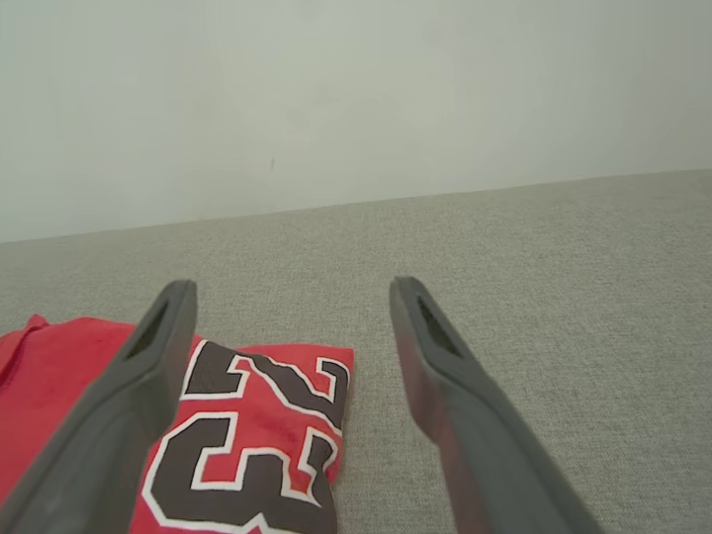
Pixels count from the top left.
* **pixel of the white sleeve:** not in the image
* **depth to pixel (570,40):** 22.0 inches
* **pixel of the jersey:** (240,461)
